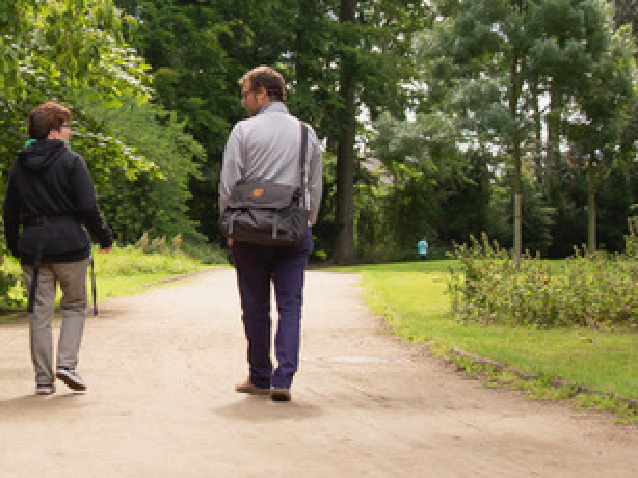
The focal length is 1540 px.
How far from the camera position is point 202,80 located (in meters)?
36.2

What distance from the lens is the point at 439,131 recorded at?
42369 millimetres

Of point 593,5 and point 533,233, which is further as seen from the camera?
point 533,233

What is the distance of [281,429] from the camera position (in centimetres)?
656

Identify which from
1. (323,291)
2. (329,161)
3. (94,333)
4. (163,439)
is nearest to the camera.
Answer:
(163,439)

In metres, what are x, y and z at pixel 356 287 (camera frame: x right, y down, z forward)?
(0.54, 0.76, 24.22)

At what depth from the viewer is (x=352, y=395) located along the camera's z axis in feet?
26.3

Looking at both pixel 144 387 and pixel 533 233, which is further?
pixel 533 233

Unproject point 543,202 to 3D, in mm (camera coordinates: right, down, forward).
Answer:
(7316, -1212, 52695)

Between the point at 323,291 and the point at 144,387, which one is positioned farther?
the point at 323,291

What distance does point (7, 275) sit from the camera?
15.4 meters

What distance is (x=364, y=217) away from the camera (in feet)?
165

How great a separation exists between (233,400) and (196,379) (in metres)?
1.12

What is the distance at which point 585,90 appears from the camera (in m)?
40.9

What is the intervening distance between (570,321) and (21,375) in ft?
21.1

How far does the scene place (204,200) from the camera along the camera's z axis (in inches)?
1857

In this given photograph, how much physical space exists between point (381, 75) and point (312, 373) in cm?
3279

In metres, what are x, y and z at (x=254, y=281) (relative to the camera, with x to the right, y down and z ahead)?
(-0.32, 0.21, 7.45)

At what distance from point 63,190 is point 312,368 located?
2532mm

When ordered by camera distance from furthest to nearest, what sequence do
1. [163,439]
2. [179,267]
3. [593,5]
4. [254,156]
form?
1. [593,5]
2. [179,267]
3. [254,156]
4. [163,439]

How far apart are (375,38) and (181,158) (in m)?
15.3

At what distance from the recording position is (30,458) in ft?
18.4

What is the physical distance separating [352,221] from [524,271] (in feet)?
98.3
